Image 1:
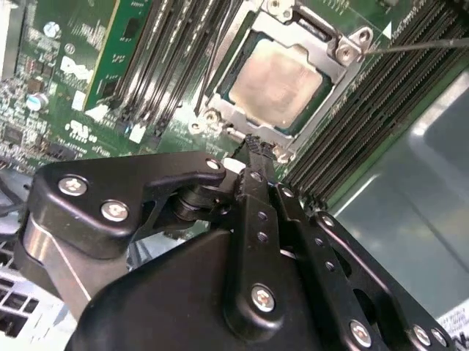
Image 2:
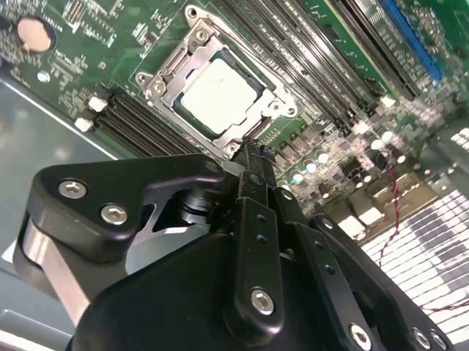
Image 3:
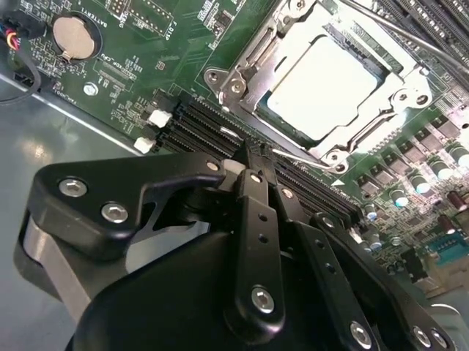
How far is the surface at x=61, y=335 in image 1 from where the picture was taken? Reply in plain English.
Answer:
6.7 inches.
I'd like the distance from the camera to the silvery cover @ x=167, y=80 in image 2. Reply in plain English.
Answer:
7.8 inches or so.
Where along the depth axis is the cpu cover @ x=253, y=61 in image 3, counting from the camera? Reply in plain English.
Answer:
Close to 5.5 inches.
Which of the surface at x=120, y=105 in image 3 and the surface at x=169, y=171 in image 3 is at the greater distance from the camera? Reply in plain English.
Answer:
Looks like the surface at x=120, y=105 in image 3.
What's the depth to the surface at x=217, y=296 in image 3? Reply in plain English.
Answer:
2.6 inches.
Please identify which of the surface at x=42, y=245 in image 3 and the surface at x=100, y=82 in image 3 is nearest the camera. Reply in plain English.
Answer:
Looks like the surface at x=42, y=245 in image 3.
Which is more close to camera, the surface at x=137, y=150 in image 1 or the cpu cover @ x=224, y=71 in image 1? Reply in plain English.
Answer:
the cpu cover @ x=224, y=71 in image 1
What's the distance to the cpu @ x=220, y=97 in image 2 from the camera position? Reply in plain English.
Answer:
Approximately 7.9 inches.
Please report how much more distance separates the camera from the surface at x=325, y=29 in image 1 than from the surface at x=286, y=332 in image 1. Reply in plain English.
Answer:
The surface at x=325, y=29 in image 1 sits 3.4 inches further back.
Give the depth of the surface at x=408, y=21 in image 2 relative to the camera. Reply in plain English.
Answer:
Roughly 6.8 inches from the viewpoint.
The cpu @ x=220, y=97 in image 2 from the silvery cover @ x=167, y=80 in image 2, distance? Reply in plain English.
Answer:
Looks like 1.5 inches.
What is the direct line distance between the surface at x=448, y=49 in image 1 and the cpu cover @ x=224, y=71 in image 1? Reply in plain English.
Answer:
roughly 4.9 inches
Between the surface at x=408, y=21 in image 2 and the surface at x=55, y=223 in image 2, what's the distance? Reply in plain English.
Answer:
8.2 inches
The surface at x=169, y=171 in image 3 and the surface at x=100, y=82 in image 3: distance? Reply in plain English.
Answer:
Close to 3.8 inches.
